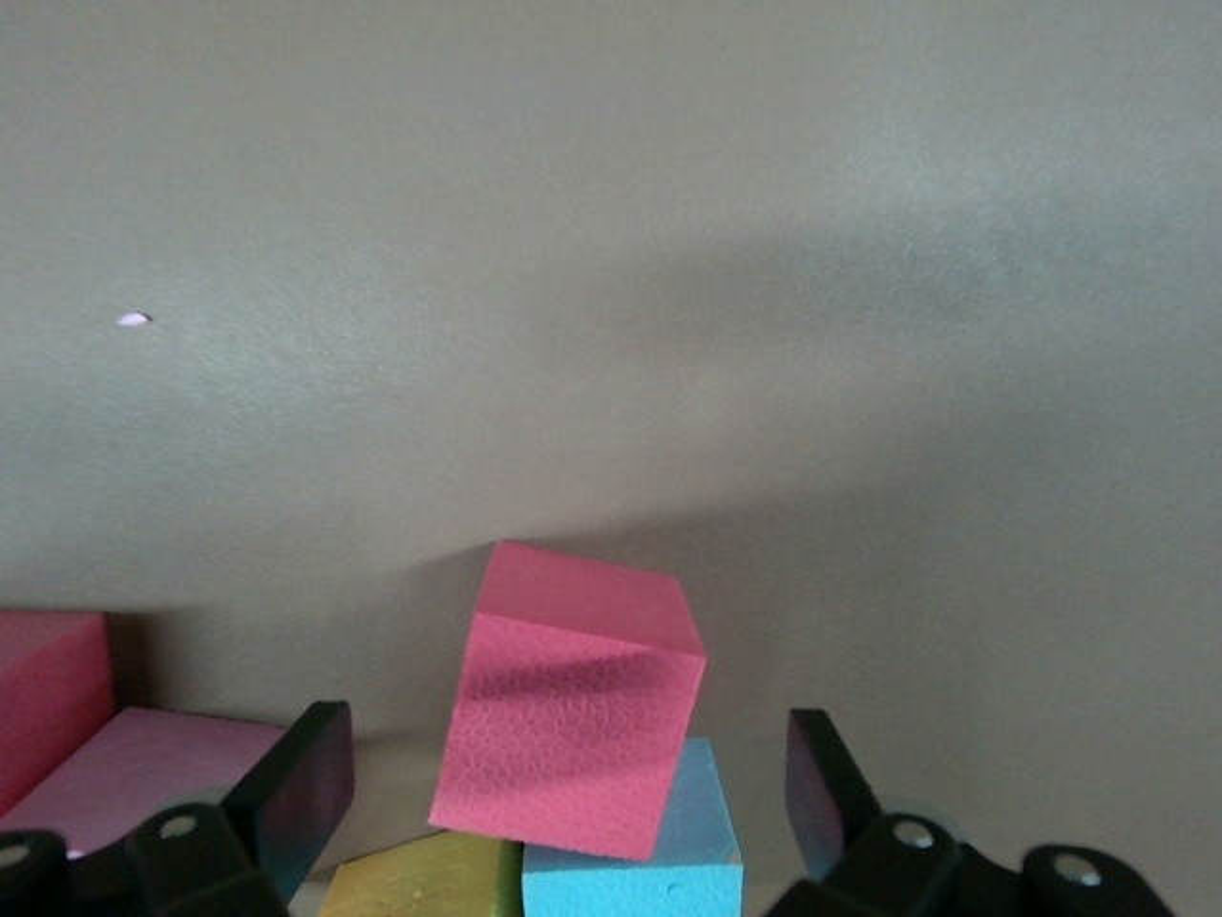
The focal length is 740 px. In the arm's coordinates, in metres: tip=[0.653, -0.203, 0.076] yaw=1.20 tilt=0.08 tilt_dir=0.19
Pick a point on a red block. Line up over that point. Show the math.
Red block: at (573, 725)
Where the gripper would land: (572, 700)
Offset right in the picture ~ 0.000 m
Offset up in the picture ~ -0.008 m
Picture right, in the arm's axes = (cos(yaw), sin(yaw)) = (cos(1.20), sin(1.20)) = (0.362, 0.932)
Picture up, in the arm's axes = (-sin(yaw), cos(yaw)) = (-0.932, 0.362)
Move = offset right * picture right + offset up * picture up = 0.000 * (0.362, 0.932) + (-0.008) * (-0.932, 0.362) = (0.007, -0.003) m
New position = tip + move = (0.653, -0.203) + (0.007, -0.003) = (0.660, -0.206) m
Length of the move = sqrt(0.007**2 + (-0.003)**2) = 0.008 m
Lined up before the move (within 0.02 m)? 0.008 < 0.02, so yes
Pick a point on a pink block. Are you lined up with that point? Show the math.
Pink block: at (136, 765)
Where the gripper would land: (572, 700)
Offset right in the picture ~ -0.132 m
Offset up in the picture ~ -0.034 m
Picture right, in the arm's axes = (cos(yaw), sin(yaw)) = (cos(1.20), sin(1.20)) = (0.362, 0.932)
Picture up, in the arm's axes = (-sin(yaw), cos(yaw)) = (-0.932, 0.362)
Move = offset right * picture right + offset up * picture up = -0.132 * (0.362, 0.932) + (-0.034) * (-0.932, 0.362) = (-0.016, -0.135) m
New position = tip + move = (0.653, -0.203) + (-0.016, -0.135) = (0.637, -0.338) m
Length of the move = sqrt((-0.016)**2 + (-0.135)**2) = 0.136 m
Lined up (within 0.02 m)? 0.136 >= 0.02, so no
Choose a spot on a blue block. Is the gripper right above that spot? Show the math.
Blue block: at (642, 891)
Where the gripper would land: (572, 700)
Offset right in the picture ~ 0.017 m
Offset up in the picture ~ -0.057 m
Picture right, in the arm's axes = (cos(yaw), sin(yaw)) = (cos(1.20), sin(1.20)) = (0.362, 0.932)
Picture up, in the arm's axes = (-sin(yaw), cos(yaw)) = (-0.932, 0.362)
Move = offset right * picture right + offset up * picture up = 0.017 * (0.362, 0.932) + (-0.057) * (-0.932, 0.362) = (0.059, -0.005) m
New position = tip + move = (0.653, -0.203) + (0.059, -0.005) = (0.712, -0.208) m
Length of the move = sqrt(0.059**2 + (-0.005)**2) = 0.059 m
Lined up (within 0.02 m)? 0.059 >= 0.02, so no
